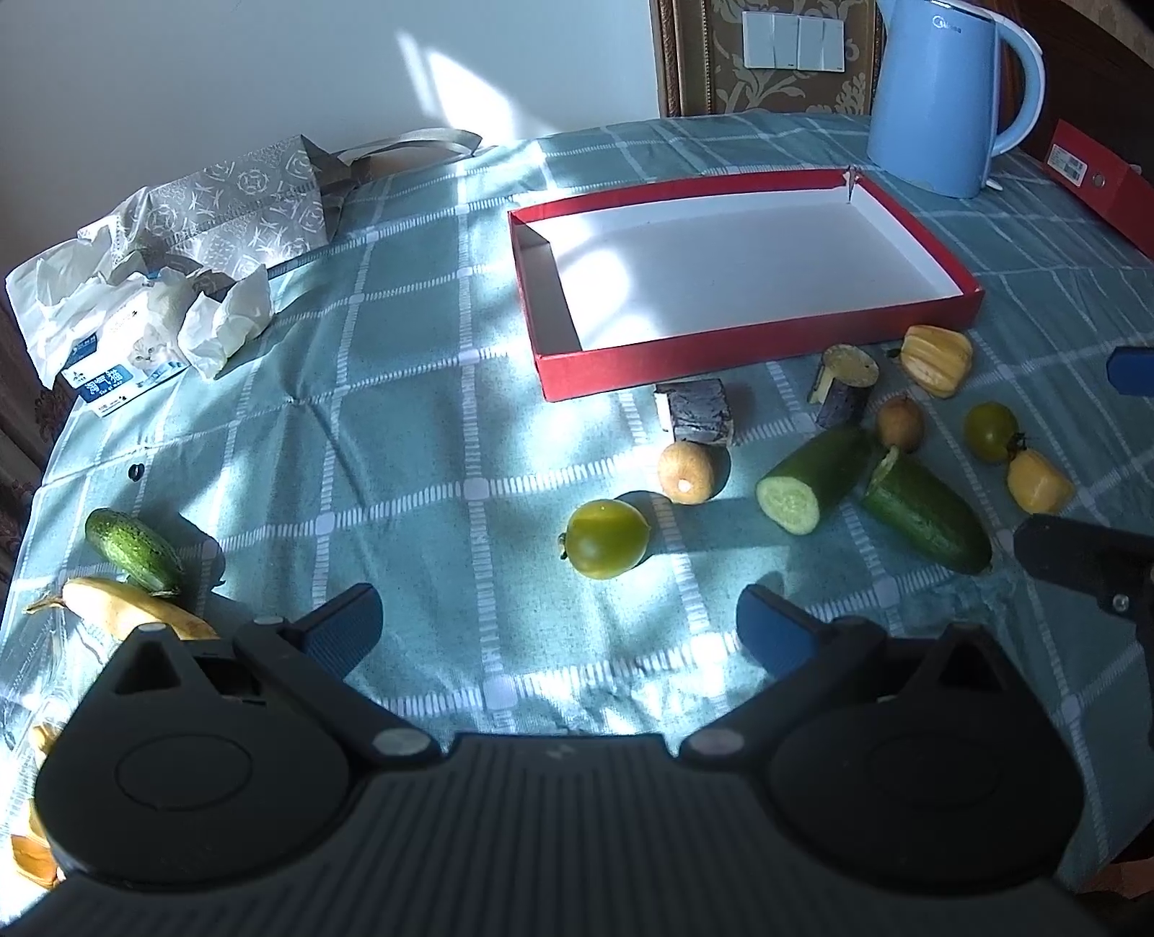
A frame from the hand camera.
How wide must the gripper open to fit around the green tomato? ~35mm
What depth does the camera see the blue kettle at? ~350mm
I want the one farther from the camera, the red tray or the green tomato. The red tray
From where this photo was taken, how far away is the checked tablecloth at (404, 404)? ~316mm
